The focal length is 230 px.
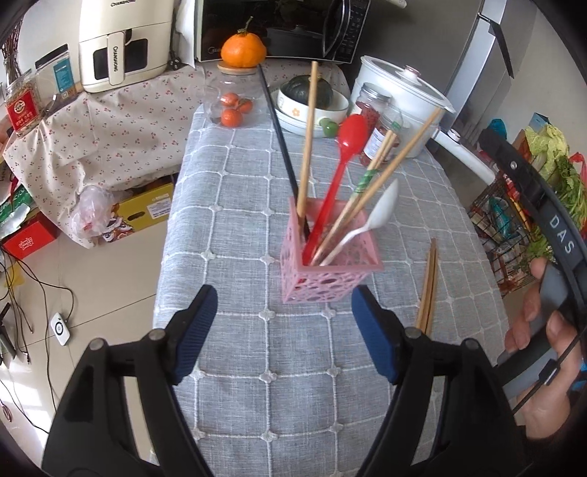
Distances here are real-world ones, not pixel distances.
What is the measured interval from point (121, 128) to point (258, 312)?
501 mm

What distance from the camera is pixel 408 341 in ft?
0.223

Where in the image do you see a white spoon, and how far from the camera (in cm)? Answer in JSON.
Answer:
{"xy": [382, 209], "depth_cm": 17.2}

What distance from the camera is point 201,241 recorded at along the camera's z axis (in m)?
0.268

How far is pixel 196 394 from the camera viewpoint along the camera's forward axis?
0.169 metres

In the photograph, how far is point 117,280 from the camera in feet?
1.619

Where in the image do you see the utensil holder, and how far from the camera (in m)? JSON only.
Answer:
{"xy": [323, 272], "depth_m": 0.166}

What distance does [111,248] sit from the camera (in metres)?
0.535

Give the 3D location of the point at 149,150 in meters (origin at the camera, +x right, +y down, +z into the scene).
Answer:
(-0.342, -0.203, 0.474)

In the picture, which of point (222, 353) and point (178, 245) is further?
point (178, 245)

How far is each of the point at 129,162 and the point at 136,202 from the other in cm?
11.3

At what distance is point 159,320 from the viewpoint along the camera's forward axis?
0.216 meters

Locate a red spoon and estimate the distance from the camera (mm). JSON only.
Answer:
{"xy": [343, 161], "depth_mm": 194}

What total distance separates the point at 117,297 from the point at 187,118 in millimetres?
507

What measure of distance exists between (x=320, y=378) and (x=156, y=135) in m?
0.592

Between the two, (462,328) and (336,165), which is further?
(336,165)

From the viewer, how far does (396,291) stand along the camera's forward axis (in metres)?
0.275

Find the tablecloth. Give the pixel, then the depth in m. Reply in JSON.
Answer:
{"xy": [257, 206], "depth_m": 0.312}

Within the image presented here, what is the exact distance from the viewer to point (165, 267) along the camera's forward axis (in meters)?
0.256

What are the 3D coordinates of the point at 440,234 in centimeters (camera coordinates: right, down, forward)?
(29.8, 0.7, 35.3)

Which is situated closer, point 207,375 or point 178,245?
point 207,375

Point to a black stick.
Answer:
(279, 128)
